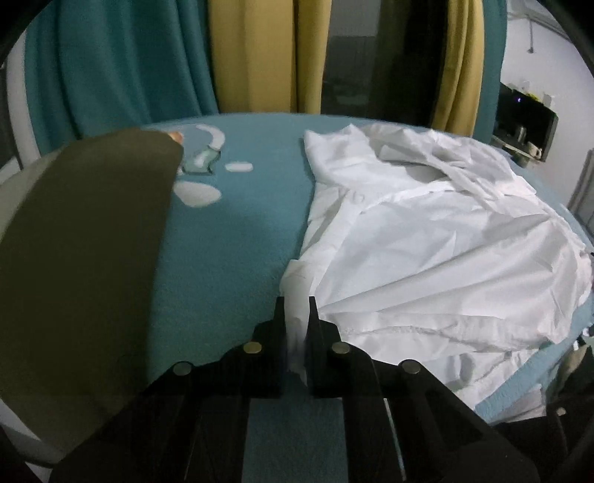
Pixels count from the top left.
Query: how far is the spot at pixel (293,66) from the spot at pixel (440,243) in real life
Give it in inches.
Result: 20.5 inches
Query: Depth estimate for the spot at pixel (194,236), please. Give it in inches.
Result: 6.9 inches
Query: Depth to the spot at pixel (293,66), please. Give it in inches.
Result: 17.1 inches
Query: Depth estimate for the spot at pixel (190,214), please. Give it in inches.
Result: 7.7 inches
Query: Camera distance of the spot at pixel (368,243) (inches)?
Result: 6.8 inches
